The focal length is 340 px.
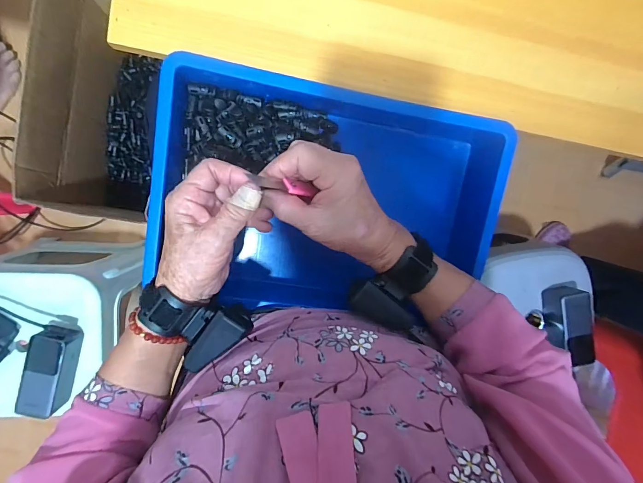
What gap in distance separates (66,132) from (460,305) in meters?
0.69

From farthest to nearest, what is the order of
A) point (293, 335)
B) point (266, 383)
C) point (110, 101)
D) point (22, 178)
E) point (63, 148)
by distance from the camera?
point (110, 101) > point (63, 148) > point (22, 178) > point (293, 335) > point (266, 383)

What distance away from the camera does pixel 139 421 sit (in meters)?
0.30

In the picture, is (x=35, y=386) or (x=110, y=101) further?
(x=110, y=101)

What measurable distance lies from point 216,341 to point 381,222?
0.18 m

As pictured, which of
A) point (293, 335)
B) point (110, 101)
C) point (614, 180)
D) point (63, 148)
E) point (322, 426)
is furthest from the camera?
point (614, 180)

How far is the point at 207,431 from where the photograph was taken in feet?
0.83

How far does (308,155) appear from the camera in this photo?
283 mm

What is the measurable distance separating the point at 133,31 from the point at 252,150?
0.15 metres

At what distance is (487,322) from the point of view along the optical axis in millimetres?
321

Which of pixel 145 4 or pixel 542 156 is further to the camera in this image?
pixel 542 156

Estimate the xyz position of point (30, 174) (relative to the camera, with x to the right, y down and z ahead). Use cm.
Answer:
(-45.5, -10.4, 53.0)

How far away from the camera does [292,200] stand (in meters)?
0.30

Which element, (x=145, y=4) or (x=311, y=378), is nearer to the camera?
(x=311, y=378)

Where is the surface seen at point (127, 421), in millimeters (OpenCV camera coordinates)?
(-168, 155, 292)

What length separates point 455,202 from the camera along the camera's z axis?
43.4 cm

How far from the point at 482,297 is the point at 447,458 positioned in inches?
6.04

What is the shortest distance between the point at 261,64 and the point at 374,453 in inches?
14.38

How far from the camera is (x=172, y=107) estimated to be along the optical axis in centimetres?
32.7

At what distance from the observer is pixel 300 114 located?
377mm

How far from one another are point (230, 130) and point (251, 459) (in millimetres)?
300

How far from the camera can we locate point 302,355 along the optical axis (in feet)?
0.97

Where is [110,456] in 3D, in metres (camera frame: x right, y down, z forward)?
(-0.174, 0.177, 0.279)
